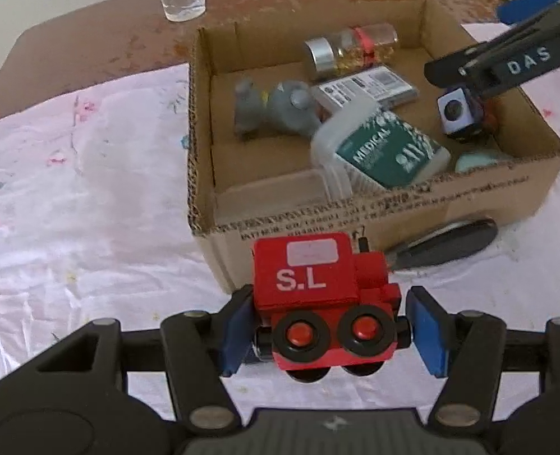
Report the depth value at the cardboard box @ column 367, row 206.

The photo places the cardboard box @ column 367, row 206 at a depth of 227 millimetres.

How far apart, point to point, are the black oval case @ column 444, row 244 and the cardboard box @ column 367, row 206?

The black oval case @ column 444, row 244 and the cardboard box @ column 367, row 206 sit about 68 millimetres from each other.

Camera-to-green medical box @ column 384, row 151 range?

From the viewpoint of this photo, the green medical box @ column 384, row 151 is 268 millimetres away.

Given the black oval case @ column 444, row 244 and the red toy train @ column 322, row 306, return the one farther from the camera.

Comparing how far the black oval case @ column 444, row 244 and the red toy train @ column 322, row 306 are from the camera, the farther is the black oval case.

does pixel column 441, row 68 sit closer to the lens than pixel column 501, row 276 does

yes

